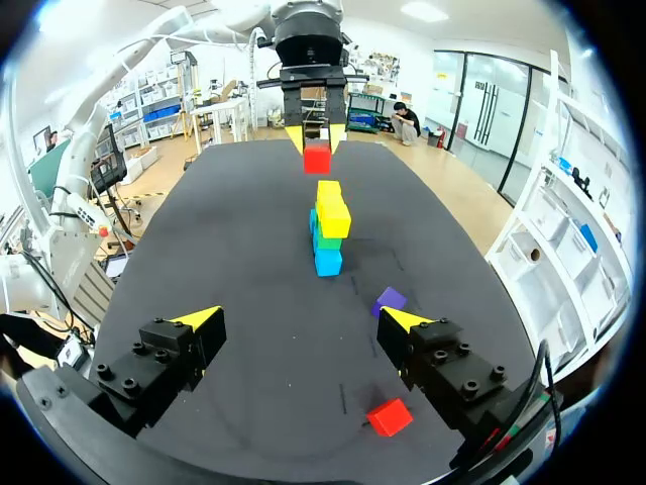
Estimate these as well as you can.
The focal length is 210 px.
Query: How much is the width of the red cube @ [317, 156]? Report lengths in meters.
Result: Approximately 0.031 meters
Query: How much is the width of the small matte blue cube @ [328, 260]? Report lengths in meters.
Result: Approximately 0.035 meters
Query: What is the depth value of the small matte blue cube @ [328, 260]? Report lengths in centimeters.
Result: Approximately 27.6 centimeters
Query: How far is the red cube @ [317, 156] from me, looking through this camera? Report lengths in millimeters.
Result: Approximately 239 millimeters
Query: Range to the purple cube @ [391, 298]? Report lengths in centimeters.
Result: Approximately 23.2 centimeters
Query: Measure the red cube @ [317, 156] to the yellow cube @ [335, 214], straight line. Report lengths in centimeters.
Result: Approximately 7.3 centimeters
